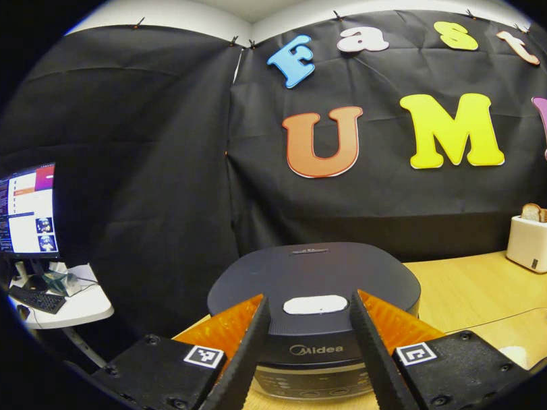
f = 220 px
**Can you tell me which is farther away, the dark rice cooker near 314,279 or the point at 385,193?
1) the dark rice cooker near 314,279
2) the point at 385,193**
2)

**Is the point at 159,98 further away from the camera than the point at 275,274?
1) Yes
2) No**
1)

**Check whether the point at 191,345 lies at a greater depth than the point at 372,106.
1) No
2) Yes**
1)

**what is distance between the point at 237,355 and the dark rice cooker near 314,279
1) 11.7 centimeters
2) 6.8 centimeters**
1)

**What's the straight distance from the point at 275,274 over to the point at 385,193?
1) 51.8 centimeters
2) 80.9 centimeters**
1)

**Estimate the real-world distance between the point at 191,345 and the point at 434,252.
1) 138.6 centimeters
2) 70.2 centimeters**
2)

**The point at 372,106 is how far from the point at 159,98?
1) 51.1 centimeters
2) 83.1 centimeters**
2)

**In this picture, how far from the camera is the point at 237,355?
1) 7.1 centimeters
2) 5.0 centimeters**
1)

